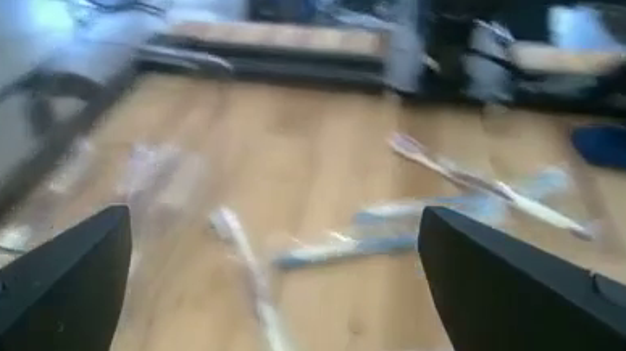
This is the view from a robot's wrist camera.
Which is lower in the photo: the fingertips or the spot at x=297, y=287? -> The spot at x=297, y=287.
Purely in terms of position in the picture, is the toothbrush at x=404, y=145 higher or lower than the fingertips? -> Higher.
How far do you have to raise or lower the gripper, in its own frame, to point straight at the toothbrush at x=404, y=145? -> Down by 12.9cm.
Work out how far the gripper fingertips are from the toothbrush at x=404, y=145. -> About 43.6cm.
